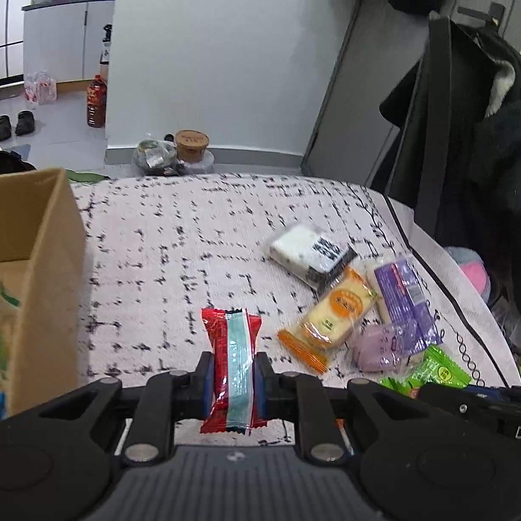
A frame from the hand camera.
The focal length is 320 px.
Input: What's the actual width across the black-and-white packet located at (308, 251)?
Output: 7.0 cm
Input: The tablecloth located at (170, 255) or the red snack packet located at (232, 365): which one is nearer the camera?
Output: the red snack packet
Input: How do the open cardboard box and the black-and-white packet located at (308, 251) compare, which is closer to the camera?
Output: the open cardboard box
